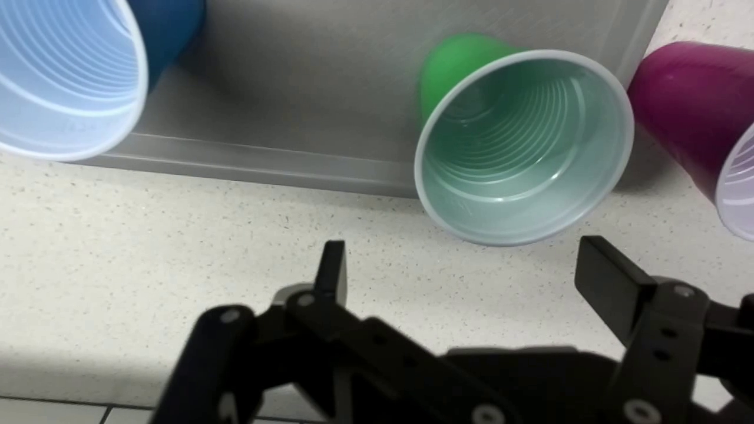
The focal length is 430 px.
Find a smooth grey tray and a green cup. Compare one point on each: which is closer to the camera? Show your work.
Smooth grey tray: at (306, 106), depth ≈ 28.8 cm
Green cup: at (522, 147), depth ≈ 24.8 cm
Compare the depths: 24.8 < 28.8
Closer: green cup
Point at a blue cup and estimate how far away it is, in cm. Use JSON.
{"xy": [88, 70], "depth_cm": 21.4}
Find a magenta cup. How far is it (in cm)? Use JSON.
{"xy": [695, 112], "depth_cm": 22.5}
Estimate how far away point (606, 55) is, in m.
0.278
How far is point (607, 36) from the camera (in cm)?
27.3
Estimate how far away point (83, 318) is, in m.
0.388
